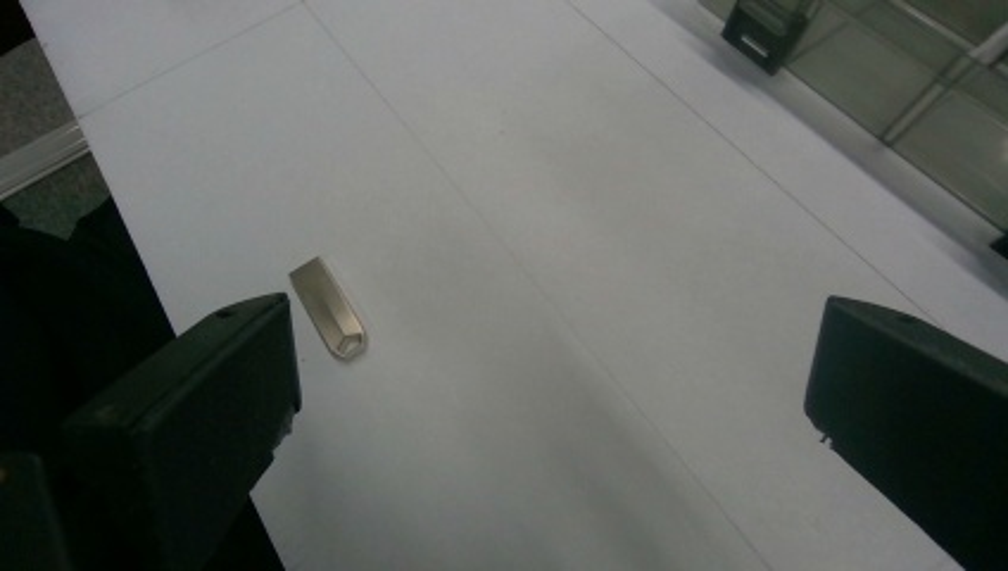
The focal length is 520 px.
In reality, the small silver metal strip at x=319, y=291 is 13 millimetres wide.
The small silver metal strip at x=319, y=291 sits 174 millimetres from the camera.
